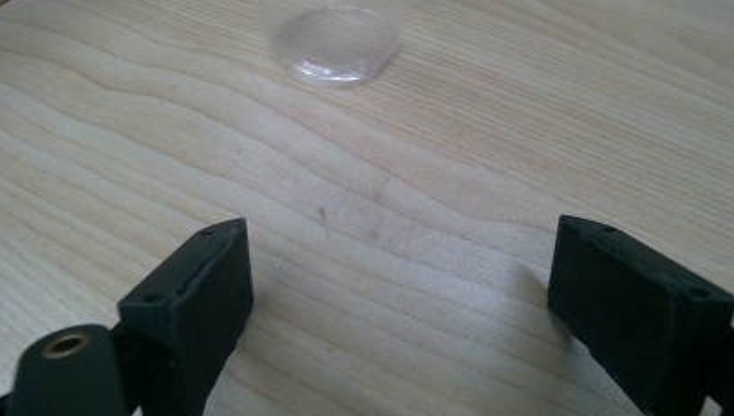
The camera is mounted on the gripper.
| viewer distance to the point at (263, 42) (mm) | 152 |
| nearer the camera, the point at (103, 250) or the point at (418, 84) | point at (103, 250) |
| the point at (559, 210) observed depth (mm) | 114 |
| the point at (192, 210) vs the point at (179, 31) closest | point at (192, 210) |
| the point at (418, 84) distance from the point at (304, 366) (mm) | 100 |
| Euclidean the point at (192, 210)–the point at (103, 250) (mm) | 25 |
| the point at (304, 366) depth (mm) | 93 |
